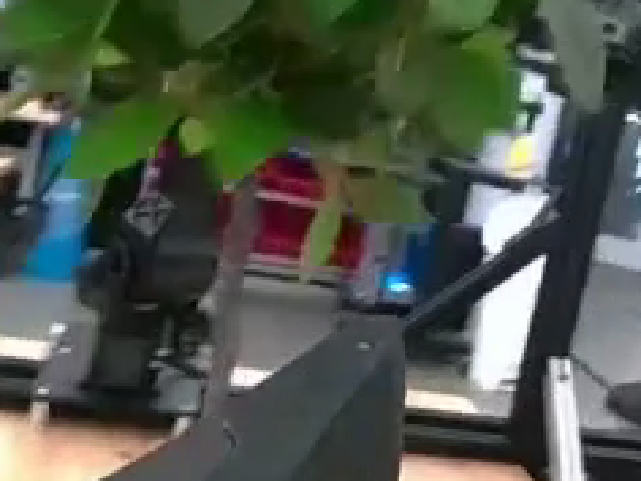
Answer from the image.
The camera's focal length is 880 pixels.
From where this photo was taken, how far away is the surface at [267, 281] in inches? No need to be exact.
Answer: ~190in.
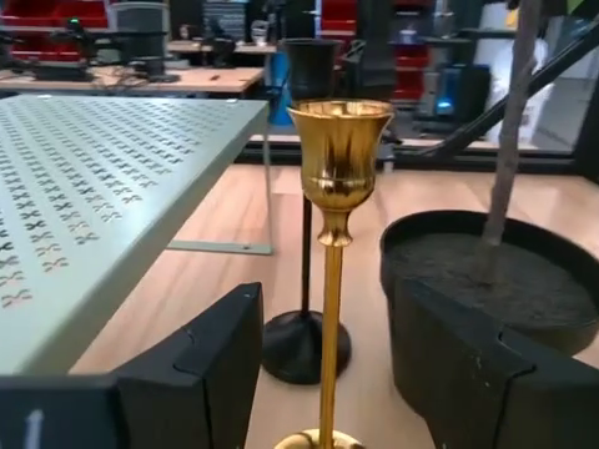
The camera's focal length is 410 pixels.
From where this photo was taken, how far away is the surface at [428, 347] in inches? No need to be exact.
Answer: ~3in.
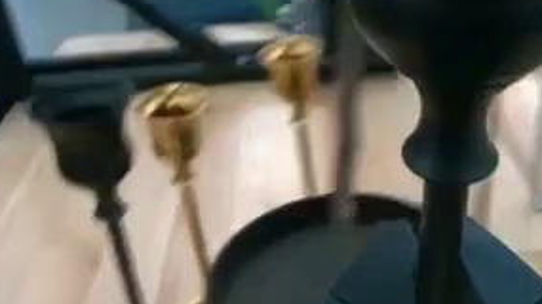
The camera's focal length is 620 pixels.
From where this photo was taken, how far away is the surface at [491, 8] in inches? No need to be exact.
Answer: ~3in.
